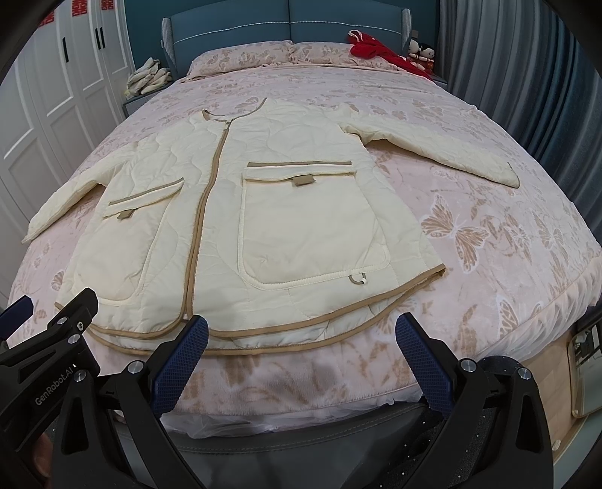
[request] Tell me: point (171, 251) or point (204, 420), which is nearer the camera? Use a full sentence.
[reply] Looking at point (171, 251) and point (204, 420), the camera sits closer to point (204, 420).
[request] Tell me: point (324, 363) or point (431, 104), which is nearer the camera? Use a full sentence.
[reply] Looking at point (324, 363) and point (431, 104), the camera sits closer to point (324, 363).
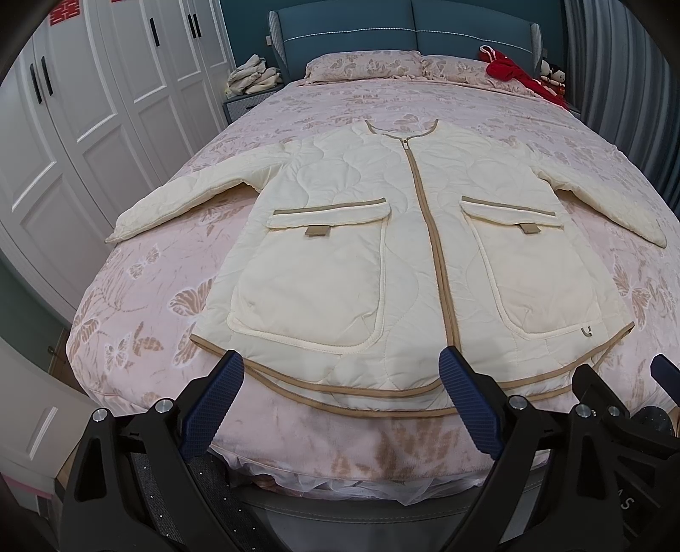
[request] Tell me: point (373, 228) or point (404, 71), which is nearer the camera? Use a full sentence.
[reply] Looking at point (373, 228) and point (404, 71), the camera sits closer to point (373, 228).
[request] Tell me: point (472, 423) or point (283, 287), which is nearer the camera? Use a full sentence.
[reply] Looking at point (472, 423) and point (283, 287), the camera sits closer to point (472, 423).
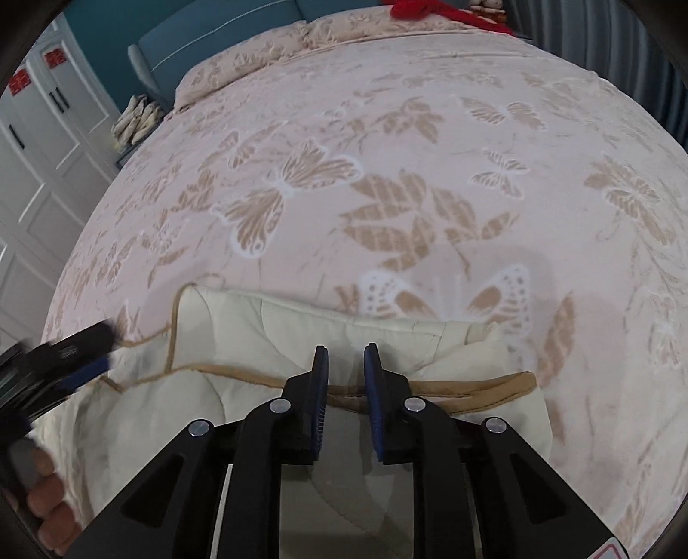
[request] Tell me: point (255, 143) or point (400, 119), which is nearer the camera? Use a full sentence.
[reply] Looking at point (255, 143) and point (400, 119), the camera sits closer to point (400, 119).
[request] Tell me: point (243, 302) or point (398, 83), which is nearer the camera? Use a full sentence.
[reply] Looking at point (243, 302) and point (398, 83), the camera sits closer to point (243, 302).
